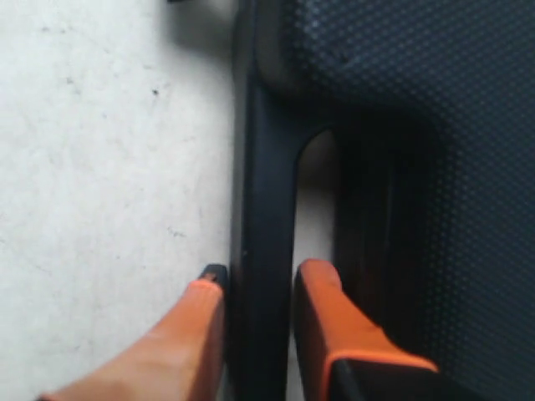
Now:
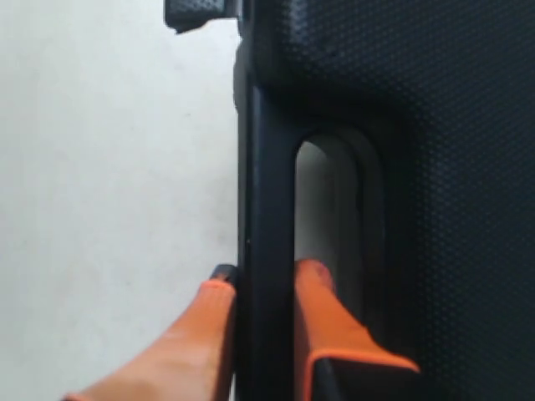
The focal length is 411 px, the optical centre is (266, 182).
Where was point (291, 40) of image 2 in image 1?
moved
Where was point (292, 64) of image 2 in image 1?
moved
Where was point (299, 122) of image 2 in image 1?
moved
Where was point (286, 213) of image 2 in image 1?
moved
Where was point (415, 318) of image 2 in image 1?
moved
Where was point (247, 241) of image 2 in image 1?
moved
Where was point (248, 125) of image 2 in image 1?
moved
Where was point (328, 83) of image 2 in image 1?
moved
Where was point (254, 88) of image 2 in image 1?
moved
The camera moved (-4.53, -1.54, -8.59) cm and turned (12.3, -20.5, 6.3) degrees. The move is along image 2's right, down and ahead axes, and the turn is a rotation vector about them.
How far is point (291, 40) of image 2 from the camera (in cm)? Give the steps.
Same point in image 1: it moved, so can't triangulate
Estimated depth ≈ 9.2 cm
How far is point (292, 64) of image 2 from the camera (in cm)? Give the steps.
Same point in image 1: it moved, so can't triangulate
Estimated depth ≈ 9.2 cm
